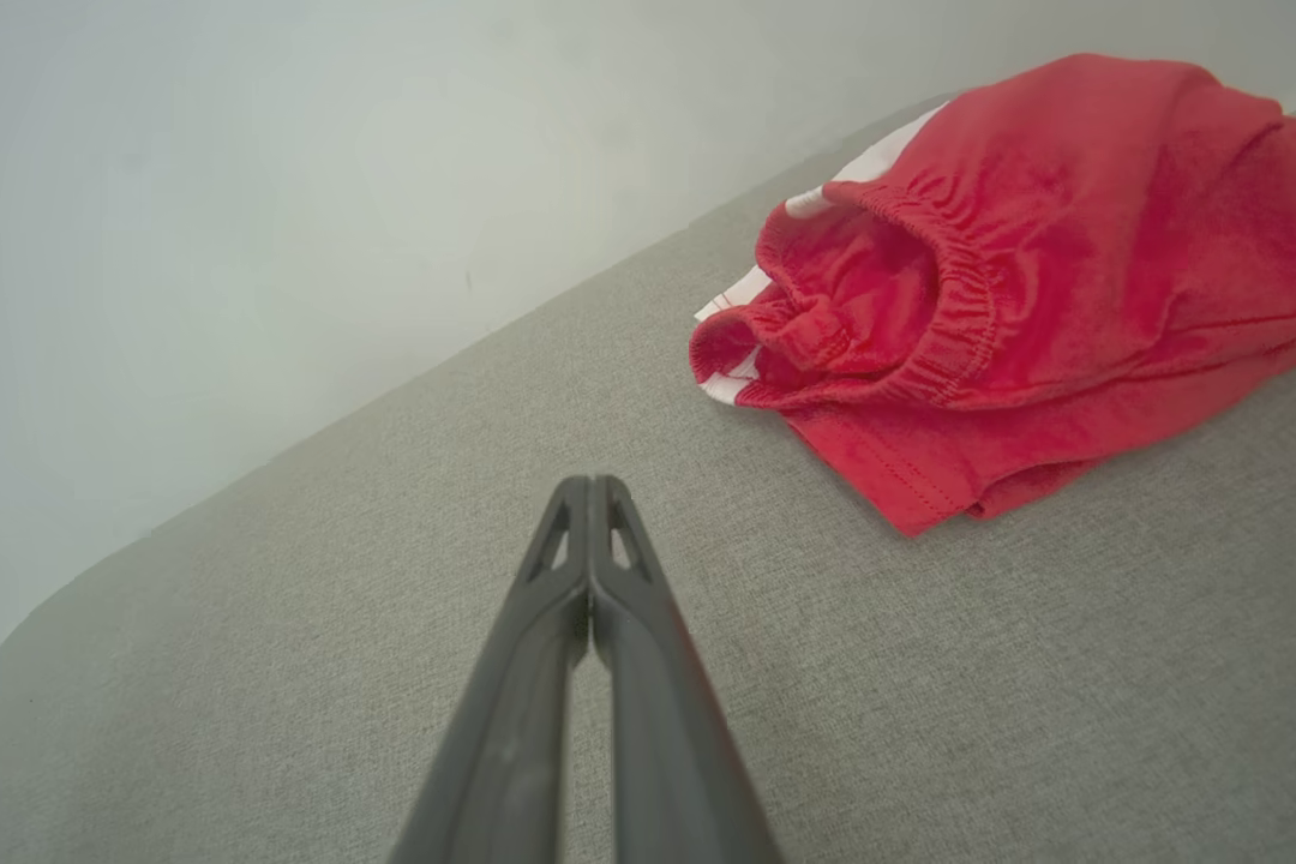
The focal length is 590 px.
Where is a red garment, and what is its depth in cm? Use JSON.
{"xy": [1099, 259], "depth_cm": 14.1}
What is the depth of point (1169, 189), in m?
0.15
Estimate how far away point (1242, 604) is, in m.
0.14
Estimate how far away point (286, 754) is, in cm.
22.8
